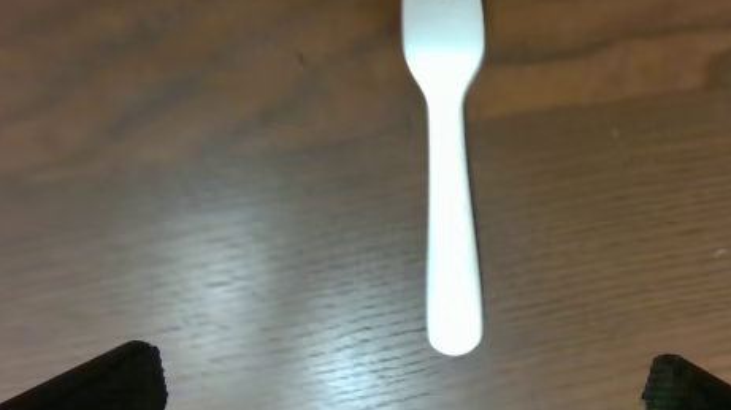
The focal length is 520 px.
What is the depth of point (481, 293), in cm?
20.5
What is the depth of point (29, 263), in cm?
20.0
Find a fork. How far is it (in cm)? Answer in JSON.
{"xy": [441, 10], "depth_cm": 16.5}
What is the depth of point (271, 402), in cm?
22.3
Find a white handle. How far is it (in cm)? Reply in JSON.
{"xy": [452, 280], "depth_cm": 20.0}
